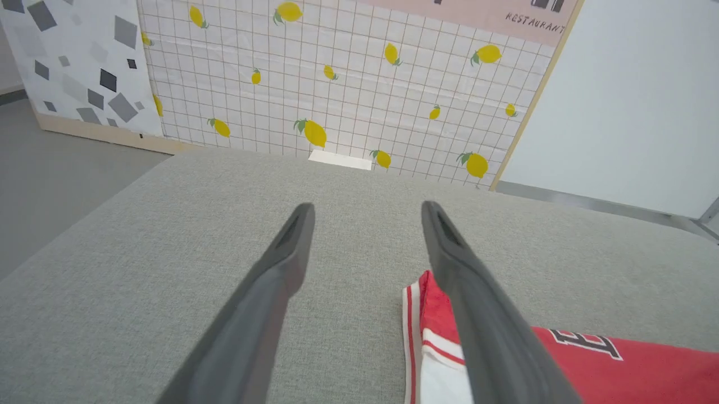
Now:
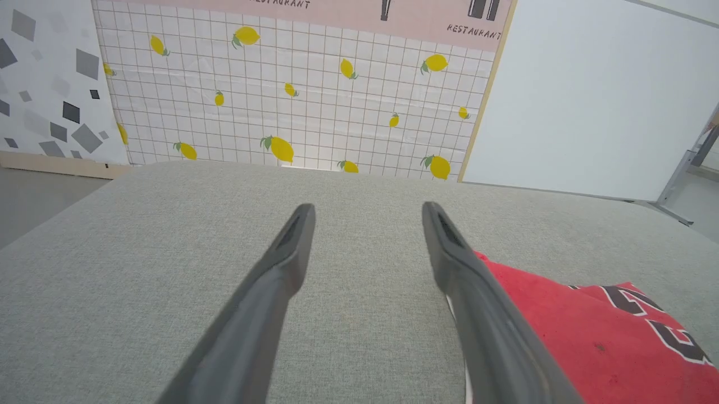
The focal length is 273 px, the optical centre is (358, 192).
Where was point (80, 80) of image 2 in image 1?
[118, 48]
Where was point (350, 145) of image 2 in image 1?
[385, 135]
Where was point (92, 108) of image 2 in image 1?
[129, 78]
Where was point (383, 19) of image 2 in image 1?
[437, 2]
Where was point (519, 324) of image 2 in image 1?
on the gripper
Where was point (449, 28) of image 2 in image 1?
[508, 17]
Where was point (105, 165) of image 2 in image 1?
[140, 135]
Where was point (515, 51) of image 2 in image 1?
[575, 46]
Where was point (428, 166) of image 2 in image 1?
[464, 163]
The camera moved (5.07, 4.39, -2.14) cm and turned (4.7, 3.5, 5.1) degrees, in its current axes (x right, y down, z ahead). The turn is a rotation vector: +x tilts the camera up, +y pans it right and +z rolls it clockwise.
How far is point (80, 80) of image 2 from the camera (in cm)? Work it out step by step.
Match in image 1: (118, 48)
Lens distortion: too large to triangulate
Depth: about 86.1 cm
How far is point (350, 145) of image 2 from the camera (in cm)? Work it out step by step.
Match in image 1: (385, 135)
Lens distortion: small
Without the rotation = (385, 135) rotated by (-4.7, -3.5, -5.1) degrees = (364, 157)
Parallax in x = 364 - 350 = 14 px
Pixels from centre = 364 - 358 = 6 px
Depth = (focal length * move right - pixels from centre * move ahead) / parallax = (273 * 5.07 - 6 * (-2.14)) / 14 = (1384.11 - (-12.84)) / 14 = 1396.95 / 14 = 99.8 cm
